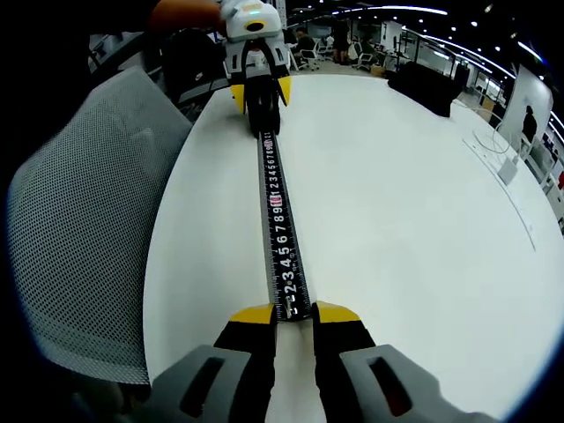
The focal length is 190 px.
The true width of the tape measure is 1.0 inches.
The z-distance from the camera to the tape measure is 5.1 inches.
